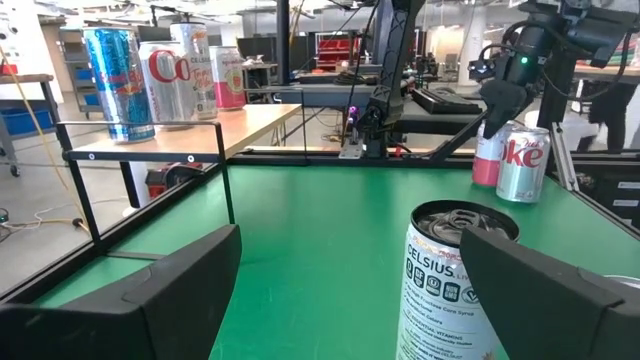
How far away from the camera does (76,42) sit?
4.734 m

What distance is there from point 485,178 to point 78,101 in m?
5.853

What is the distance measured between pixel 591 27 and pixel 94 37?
0.644 m

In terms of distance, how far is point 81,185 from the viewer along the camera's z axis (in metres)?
0.398

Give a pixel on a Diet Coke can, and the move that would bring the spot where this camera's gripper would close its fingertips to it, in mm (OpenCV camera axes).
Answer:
(521, 164), offset (313, -48, 413)

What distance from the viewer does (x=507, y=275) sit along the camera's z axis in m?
0.084

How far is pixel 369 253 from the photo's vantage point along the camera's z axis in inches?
16.58

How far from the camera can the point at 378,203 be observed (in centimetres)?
55.8

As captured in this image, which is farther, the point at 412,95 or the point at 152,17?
the point at 152,17

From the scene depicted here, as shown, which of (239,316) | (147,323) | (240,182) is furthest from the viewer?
(240,182)

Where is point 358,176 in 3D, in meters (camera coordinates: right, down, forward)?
(0.075, -0.013, 0.682)

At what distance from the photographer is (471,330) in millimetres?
159

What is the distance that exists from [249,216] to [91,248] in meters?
0.215

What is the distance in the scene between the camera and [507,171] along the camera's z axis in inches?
21.38

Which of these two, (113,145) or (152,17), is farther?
(152,17)

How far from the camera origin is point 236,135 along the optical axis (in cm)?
42.5

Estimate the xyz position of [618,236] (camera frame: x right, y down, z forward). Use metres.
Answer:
(0.402, 0.073, 0.435)

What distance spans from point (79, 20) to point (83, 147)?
19.526 ft
